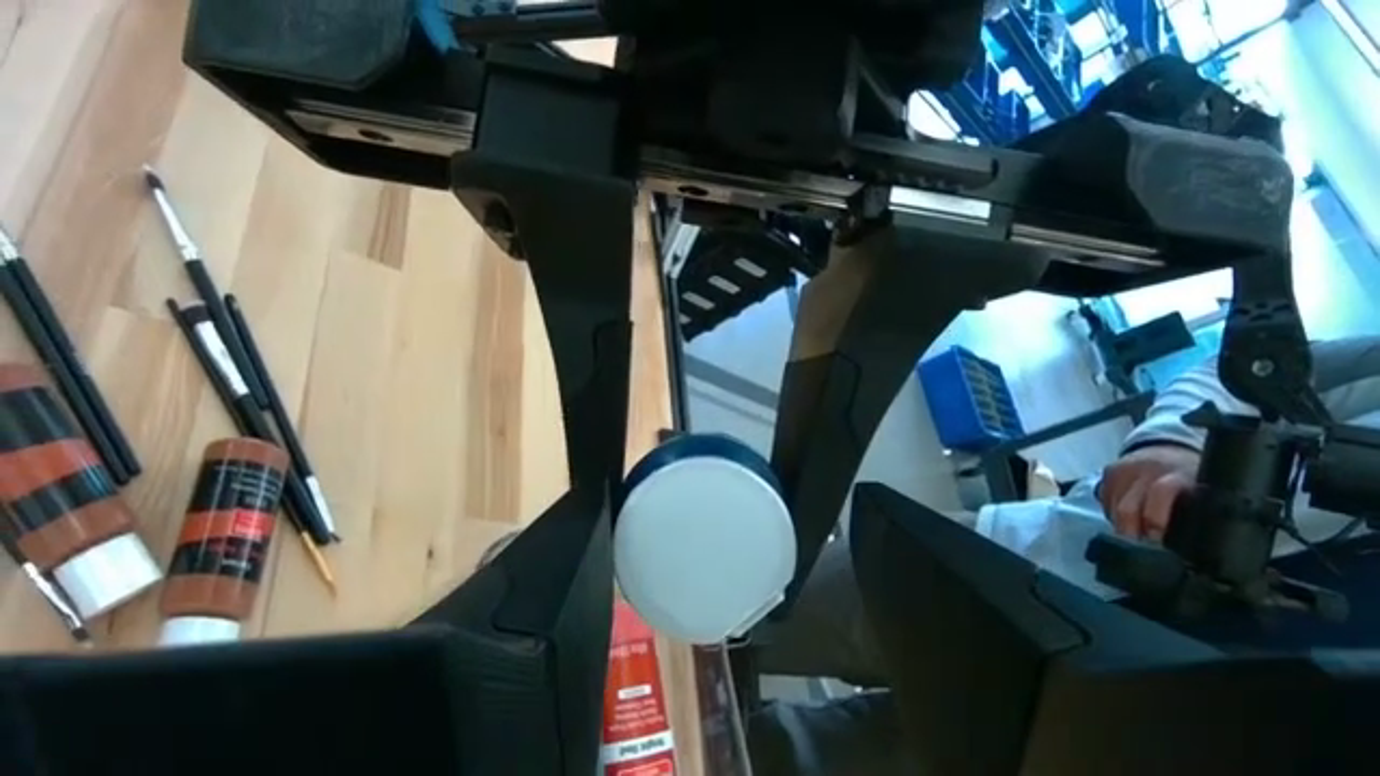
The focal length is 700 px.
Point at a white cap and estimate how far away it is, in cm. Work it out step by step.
Pixel: (108, 572)
Opposite edges: (93, 546), (121, 602)
Size in the image = sqrt((121 - 93)^2 + (602 - 546)^2) = 63 px
Physical size: about 2.4 cm
Depth = focal length * physical size / size in the image = 700 * 2.4 / 63 = 26.7 cm
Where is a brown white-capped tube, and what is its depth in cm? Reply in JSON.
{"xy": [231, 509], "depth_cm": 29.4}
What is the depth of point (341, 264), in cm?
41.3
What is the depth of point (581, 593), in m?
0.069
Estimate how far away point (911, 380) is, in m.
3.155
